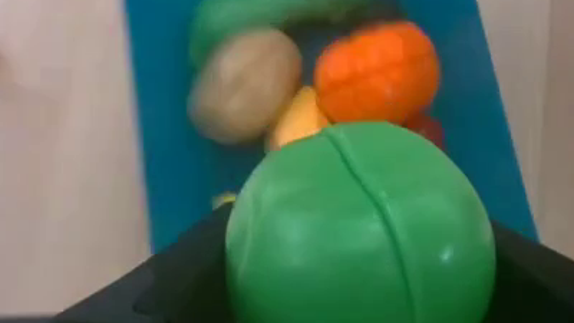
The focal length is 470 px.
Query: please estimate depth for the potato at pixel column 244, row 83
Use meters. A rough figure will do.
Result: Roughly 0.20 m.
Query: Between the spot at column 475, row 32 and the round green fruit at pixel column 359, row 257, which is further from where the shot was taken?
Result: The spot at column 475, row 32.
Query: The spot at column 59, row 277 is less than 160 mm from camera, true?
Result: No.
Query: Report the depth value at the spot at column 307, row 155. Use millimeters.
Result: I'd estimate 90 mm.
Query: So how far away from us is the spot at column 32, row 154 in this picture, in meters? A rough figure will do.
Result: The spot at column 32, row 154 sits about 0.25 m away.
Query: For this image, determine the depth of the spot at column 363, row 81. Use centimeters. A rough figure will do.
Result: The camera is 19 cm from the spot at column 363, row 81.
